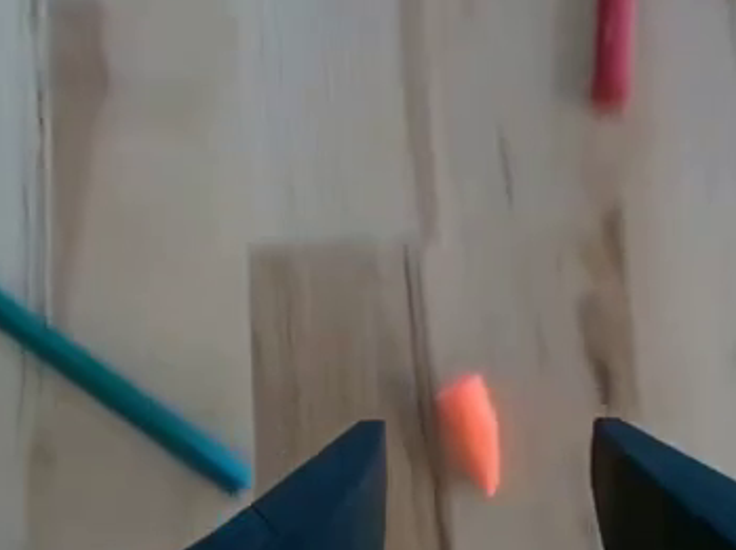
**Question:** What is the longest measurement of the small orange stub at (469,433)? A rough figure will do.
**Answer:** Approx. 3 centimeters

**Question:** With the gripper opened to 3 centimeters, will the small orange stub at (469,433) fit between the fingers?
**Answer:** Yes

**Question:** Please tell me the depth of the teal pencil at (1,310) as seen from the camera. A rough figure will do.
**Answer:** Approx. 15 centimeters

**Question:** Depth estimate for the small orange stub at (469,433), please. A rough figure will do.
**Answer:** Approx. 15 centimeters

